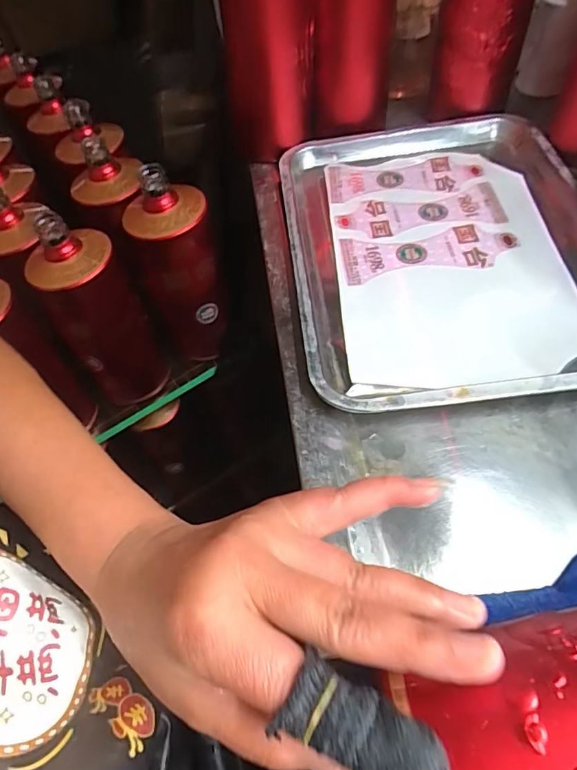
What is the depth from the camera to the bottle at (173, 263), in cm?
50.3
